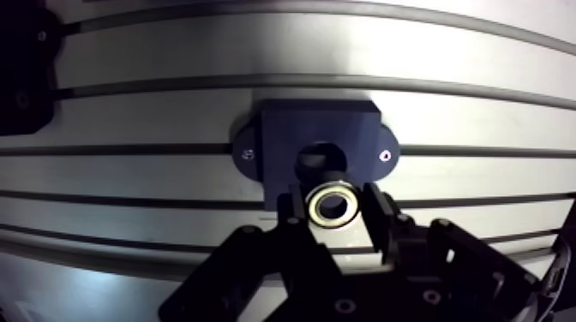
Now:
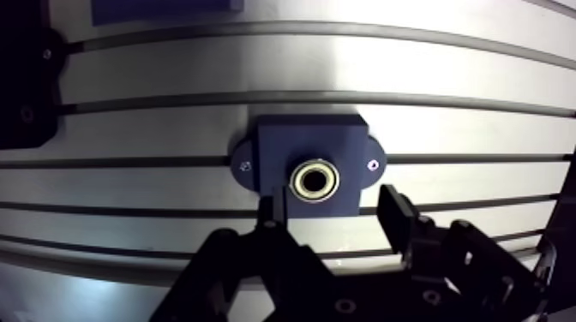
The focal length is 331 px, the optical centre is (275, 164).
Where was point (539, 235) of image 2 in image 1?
[554, 235]
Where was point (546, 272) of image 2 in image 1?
[560, 274]
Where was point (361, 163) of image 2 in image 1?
[372, 153]
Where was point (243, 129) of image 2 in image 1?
[247, 115]
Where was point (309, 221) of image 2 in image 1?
hidden
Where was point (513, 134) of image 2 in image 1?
[533, 128]
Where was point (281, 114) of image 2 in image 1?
[289, 99]
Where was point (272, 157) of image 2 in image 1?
[278, 145]
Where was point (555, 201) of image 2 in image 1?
[572, 200]
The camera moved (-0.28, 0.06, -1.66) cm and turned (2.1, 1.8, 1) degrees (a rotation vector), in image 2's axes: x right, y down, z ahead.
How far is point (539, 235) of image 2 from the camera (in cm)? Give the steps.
Match in image 1: (554, 235)
Lens distortion: too large to triangulate
Depth ≈ 30.2 cm
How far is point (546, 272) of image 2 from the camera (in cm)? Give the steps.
Match in image 1: (560, 274)
Lens distortion: too large to triangulate
Depth ≈ 31.0 cm
